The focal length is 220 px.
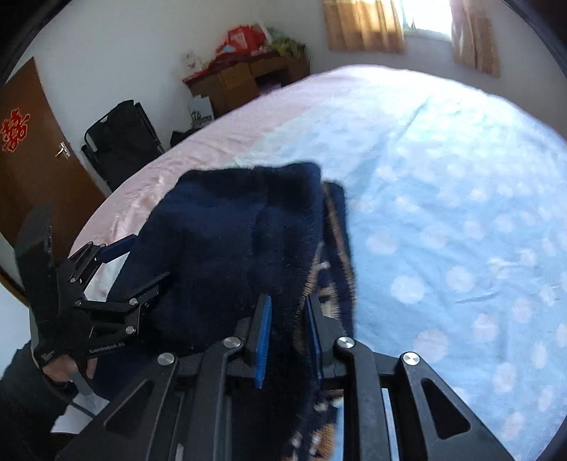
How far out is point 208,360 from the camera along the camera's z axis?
6.5 centimetres

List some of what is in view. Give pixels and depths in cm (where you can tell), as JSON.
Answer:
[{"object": "brown door", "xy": [32, 167]}, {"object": "sweater", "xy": [230, 241], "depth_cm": 17.6}, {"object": "black chair", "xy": [121, 142], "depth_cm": 119.3}]

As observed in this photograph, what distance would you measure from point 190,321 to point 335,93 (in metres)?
0.654

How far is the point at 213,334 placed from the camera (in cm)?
13.5

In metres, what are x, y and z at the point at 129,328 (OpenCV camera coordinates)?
(-0.116, 0.063, 0.123)

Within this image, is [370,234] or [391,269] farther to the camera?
[370,234]

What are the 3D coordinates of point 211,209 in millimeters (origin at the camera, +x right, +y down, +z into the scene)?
(-74, -34, 209)

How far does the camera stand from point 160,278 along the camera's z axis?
0.164 metres

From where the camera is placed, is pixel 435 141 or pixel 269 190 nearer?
pixel 269 190

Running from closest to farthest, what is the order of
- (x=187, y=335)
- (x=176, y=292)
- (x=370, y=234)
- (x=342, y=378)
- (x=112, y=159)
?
(x=342, y=378)
(x=187, y=335)
(x=176, y=292)
(x=370, y=234)
(x=112, y=159)

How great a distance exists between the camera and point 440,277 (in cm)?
15.4

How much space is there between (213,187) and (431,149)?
0.328 meters

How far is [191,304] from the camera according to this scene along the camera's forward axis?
15.4 centimetres

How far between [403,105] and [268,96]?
45.4 cm

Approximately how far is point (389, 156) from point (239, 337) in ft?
0.993

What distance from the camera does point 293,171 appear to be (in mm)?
210

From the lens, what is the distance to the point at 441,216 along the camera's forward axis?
190 millimetres

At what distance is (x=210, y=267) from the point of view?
167 millimetres
